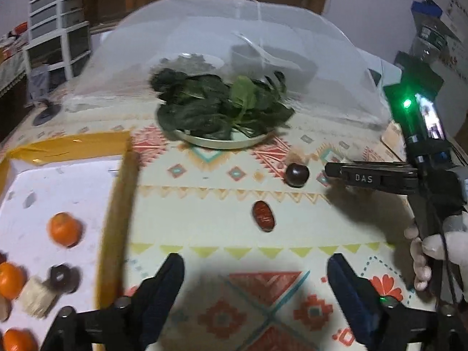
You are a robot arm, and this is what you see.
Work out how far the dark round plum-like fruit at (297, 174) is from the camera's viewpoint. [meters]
0.253 m
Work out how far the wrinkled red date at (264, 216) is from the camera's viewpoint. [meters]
0.209 m
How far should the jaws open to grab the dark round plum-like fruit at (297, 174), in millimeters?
30 mm
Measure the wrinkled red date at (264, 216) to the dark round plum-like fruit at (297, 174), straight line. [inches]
2.9 in
